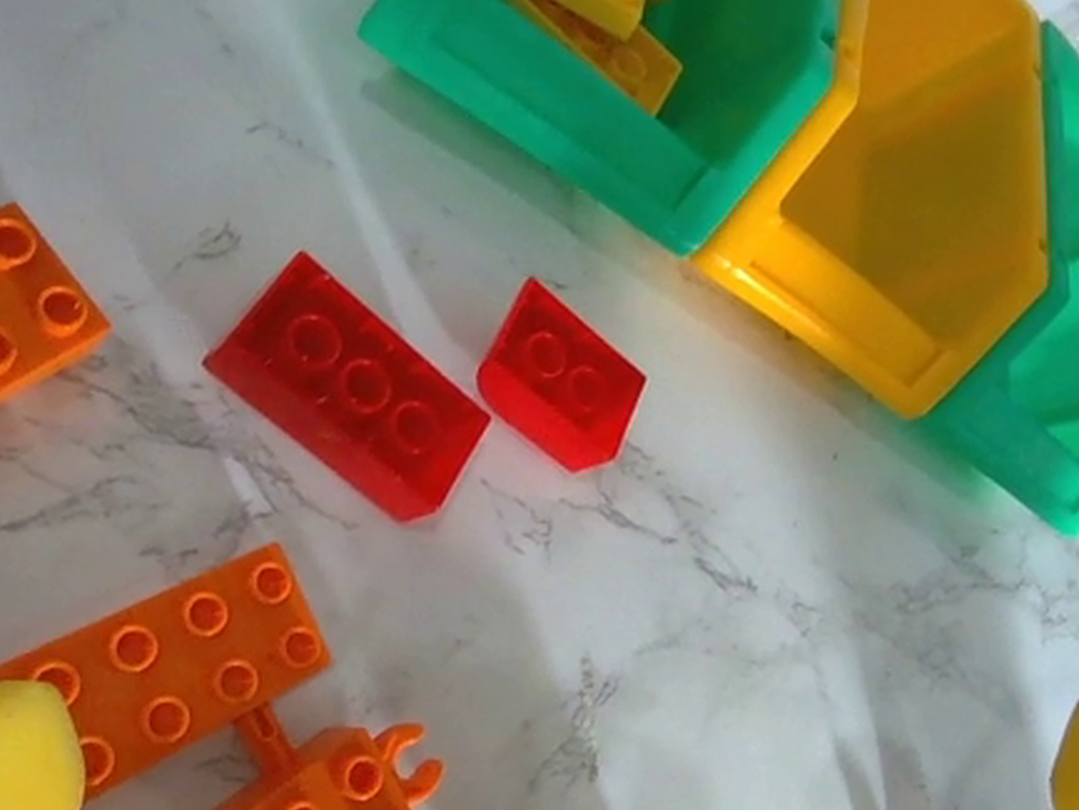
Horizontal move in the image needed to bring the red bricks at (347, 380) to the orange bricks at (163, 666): left.
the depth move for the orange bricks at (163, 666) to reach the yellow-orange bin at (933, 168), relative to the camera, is farther
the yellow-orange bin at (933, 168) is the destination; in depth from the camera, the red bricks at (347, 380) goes farther
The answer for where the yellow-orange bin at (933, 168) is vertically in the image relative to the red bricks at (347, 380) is up.
